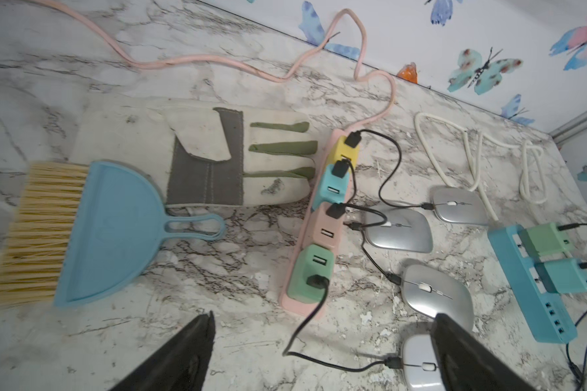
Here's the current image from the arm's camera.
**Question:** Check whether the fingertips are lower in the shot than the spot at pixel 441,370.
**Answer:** No.

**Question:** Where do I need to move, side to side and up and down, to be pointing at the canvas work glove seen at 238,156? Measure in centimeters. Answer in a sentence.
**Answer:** Move 9.8 cm left and 0.6 cm up.

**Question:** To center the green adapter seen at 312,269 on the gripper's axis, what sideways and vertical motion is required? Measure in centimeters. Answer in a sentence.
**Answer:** Shift 0.5 cm left and 4.5 cm down.

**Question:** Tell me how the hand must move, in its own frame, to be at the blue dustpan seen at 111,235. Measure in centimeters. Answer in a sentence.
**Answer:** Go 18.7 cm left, 3.2 cm down and 10.2 cm forward.

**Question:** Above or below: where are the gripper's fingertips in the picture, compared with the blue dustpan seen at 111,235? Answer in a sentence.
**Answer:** The gripper's fingertips appear below the blue dustpan seen at 111,235 in the picture.

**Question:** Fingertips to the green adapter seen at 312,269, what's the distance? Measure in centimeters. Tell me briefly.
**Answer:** 8.8 cm, roughly.

